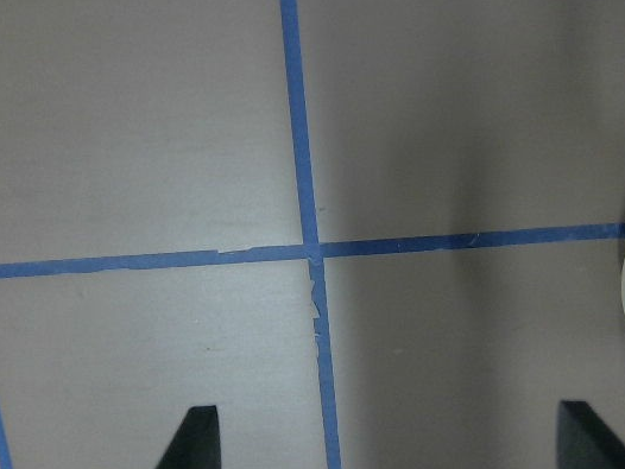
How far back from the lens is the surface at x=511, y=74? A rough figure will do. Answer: 32cm
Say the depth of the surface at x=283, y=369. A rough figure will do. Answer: 38cm
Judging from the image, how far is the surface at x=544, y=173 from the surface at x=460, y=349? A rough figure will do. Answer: 13cm
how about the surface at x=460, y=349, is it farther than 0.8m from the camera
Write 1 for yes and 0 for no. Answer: 0
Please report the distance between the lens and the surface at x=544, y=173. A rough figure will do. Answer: 34cm
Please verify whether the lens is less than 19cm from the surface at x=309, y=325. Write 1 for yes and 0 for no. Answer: 0
